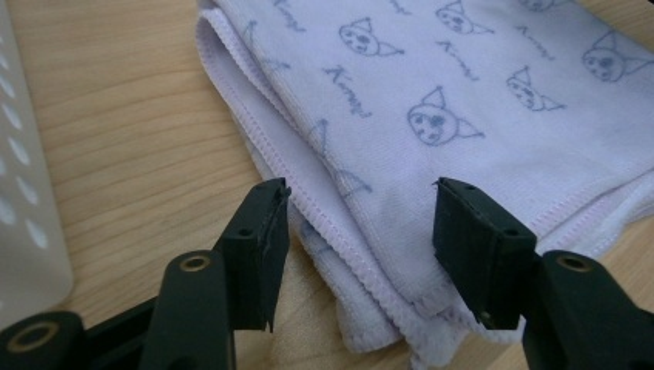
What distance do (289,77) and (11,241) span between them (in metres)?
0.09

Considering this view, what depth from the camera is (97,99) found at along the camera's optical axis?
144 millimetres

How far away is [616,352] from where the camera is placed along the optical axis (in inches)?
1.83

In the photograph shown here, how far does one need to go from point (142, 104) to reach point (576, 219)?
180 millimetres

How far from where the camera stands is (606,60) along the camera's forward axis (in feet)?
0.56

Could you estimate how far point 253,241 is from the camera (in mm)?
68

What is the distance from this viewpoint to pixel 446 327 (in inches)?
3.53

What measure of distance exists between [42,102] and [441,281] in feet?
0.56

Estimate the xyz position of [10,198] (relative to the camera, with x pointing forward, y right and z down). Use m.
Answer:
(0.080, -0.076, 0.003)

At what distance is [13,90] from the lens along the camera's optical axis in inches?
4.95

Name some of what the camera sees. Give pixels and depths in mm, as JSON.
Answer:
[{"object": "folded cloth", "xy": [431, 108], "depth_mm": 134}]

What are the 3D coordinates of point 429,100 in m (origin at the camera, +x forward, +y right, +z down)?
(0.136, 0.042, -0.034)

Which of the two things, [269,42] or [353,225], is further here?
[269,42]

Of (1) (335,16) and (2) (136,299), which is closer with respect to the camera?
(2) (136,299)

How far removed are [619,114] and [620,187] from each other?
45mm

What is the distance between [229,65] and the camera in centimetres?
14.2

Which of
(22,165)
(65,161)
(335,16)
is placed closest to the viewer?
(22,165)

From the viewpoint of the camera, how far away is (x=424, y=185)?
108 mm
